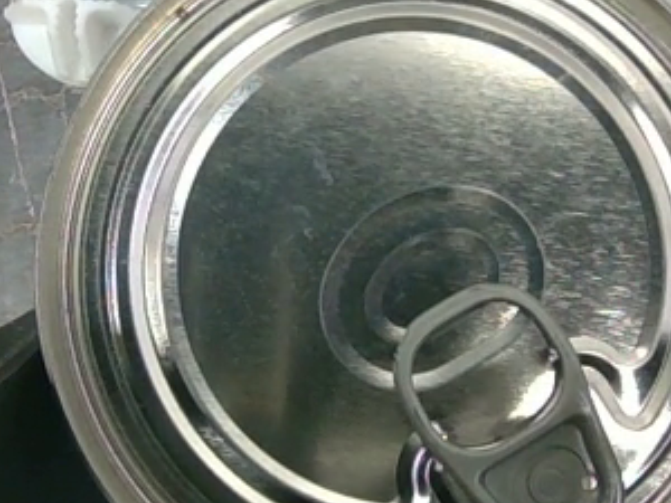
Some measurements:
> what depth is the surface at [50, 369] at
No need to be exact. Tell me briefly.
About 0.10m.
> what depth is the surface at [159, 215] at
No need to be exact. Tell me briefly.
Roughly 0.10m from the viewpoint.
> Estimate depth: the surface at [479, 329]. No need to be exact. Tell me briefly.
The surface at [479, 329] sits about 0.10m away.
> Quick one: depth of the surface at [593, 314]? No need to be exact. Tell me briefly.
Somewhere near 0.10m.
> Find the depth of the surface at [629, 182]. No need to be exact. Tell me briefly.
Depth: 0.10m.
